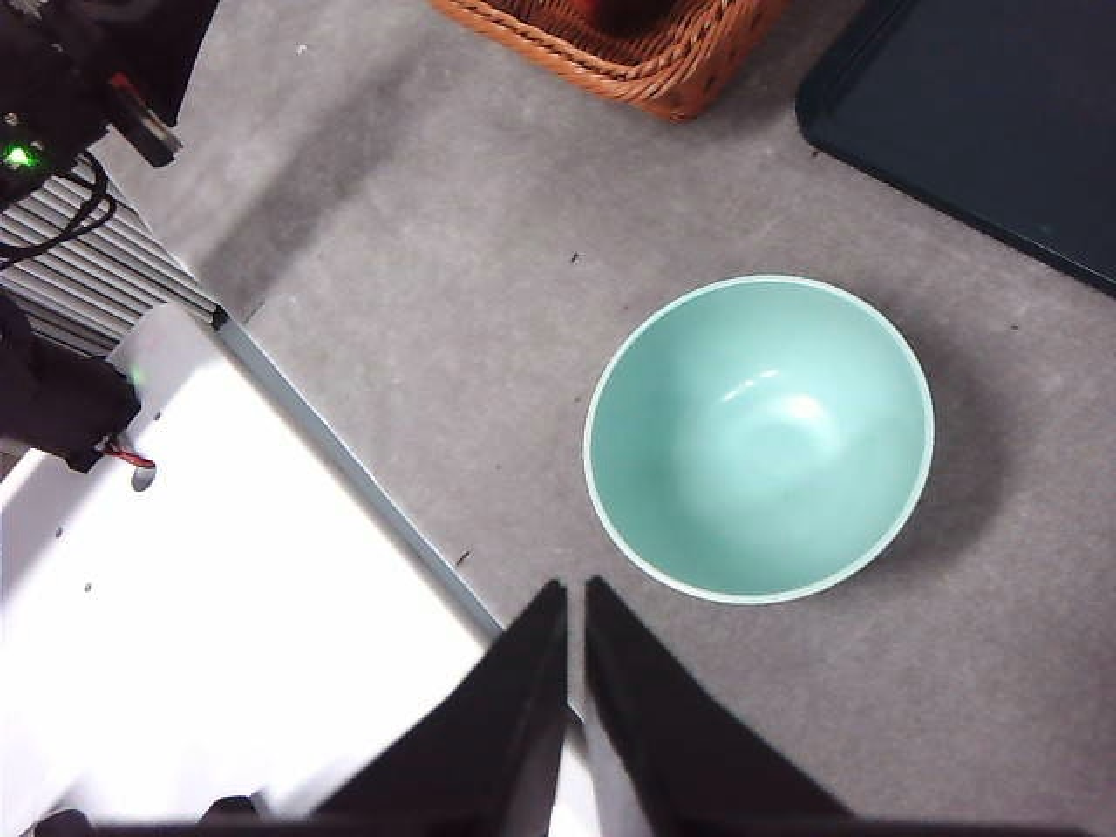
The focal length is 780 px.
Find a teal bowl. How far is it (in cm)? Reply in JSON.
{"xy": [761, 422], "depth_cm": 32.6}
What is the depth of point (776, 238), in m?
0.352
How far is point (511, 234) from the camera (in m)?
0.413
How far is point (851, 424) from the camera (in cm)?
30.4
